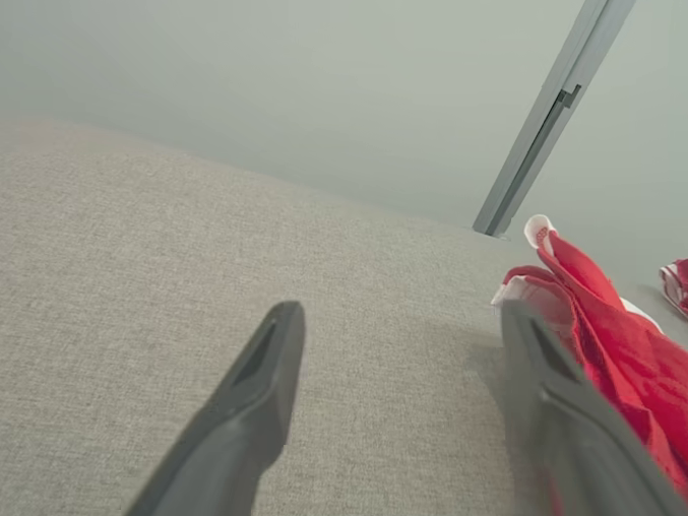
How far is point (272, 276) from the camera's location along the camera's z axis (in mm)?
318

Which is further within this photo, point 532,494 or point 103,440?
point 532,494

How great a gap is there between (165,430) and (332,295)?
5.28 inches

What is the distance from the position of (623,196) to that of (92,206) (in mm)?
804

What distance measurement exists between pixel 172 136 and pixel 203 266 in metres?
0.496

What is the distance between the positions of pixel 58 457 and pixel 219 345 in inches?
3.28

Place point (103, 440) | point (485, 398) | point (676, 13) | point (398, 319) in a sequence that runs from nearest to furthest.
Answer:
point (103, 440) < point (485, 398) < point (398, 319) < point (676, 13)

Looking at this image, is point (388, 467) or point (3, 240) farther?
point (3, 240)

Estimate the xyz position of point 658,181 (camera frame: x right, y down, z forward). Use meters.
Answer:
(0.539, -0.134, 0.798)

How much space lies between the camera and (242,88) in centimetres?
71.7

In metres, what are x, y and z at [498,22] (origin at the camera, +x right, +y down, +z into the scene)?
(0.212, -0.324, 0.674)

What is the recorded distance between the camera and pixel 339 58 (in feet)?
2.286

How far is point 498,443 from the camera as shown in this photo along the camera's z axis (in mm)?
249

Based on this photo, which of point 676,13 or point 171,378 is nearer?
point 171,378

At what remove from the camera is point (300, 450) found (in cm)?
21.9

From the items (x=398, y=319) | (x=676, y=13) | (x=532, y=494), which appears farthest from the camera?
(x=676, y=13)

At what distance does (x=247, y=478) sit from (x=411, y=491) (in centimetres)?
16.4

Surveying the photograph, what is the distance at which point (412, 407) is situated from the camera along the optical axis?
255mm

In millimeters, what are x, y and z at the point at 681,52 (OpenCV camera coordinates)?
(504, -312, 693)

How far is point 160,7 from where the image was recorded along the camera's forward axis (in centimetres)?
66.7

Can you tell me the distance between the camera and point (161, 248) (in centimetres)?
31.4

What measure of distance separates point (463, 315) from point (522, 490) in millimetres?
132

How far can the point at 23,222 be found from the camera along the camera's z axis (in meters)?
0.305
